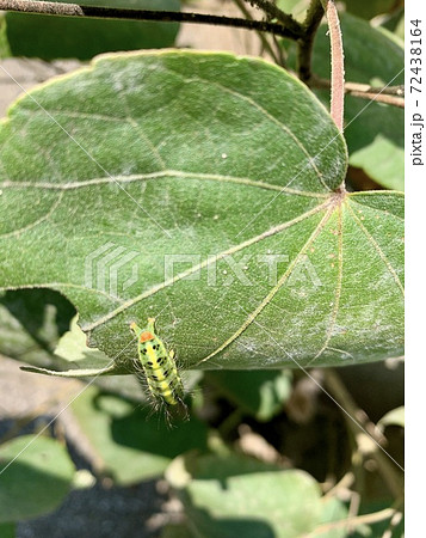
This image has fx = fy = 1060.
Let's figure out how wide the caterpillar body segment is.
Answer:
0.6 centimetres.
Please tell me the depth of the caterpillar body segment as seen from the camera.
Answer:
19.9 centimetres.
